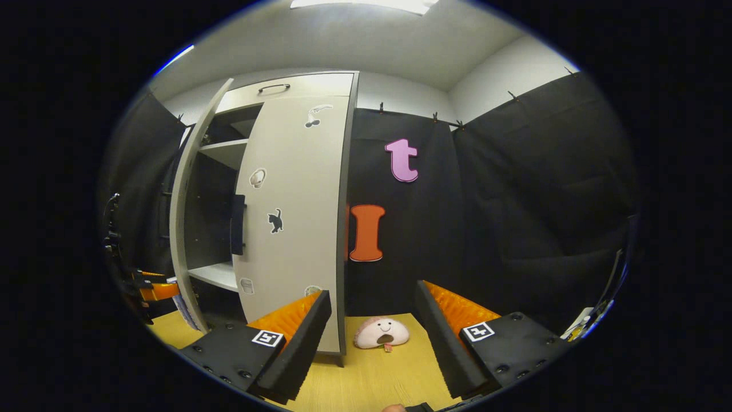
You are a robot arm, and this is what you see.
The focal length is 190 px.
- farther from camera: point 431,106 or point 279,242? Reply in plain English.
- The farther one is point 431,106.
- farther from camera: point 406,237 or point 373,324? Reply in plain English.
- The farther one is point 406,237.
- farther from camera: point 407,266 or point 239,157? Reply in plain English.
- The farther one is point 407,266.
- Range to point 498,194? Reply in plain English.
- 749 mm, roughly.
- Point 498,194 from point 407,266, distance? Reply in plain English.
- ~636 mm
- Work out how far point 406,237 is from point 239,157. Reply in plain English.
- 838 mm or so.
